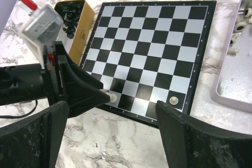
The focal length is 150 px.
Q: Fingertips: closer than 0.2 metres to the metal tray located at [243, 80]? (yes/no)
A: No.
